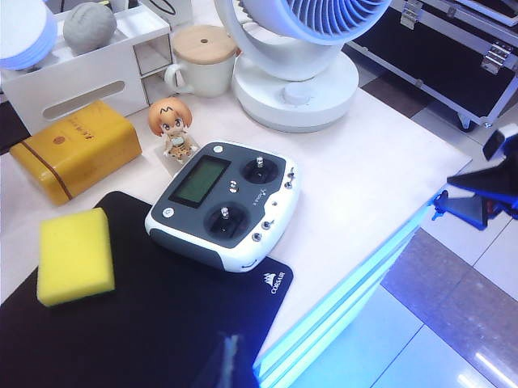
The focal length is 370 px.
If the gripper pulled the sponge sideways toward itself, which way would the sponge slide, right or left, from the camera's view?
1. left 2. right

2

Using clock directions with 12 straight ahead, is the sponge nearer 9 o'clock or 3 o'clock for someone behind the camera facing the same way?
1. 3 o'clock 2. 9 o'clock

2

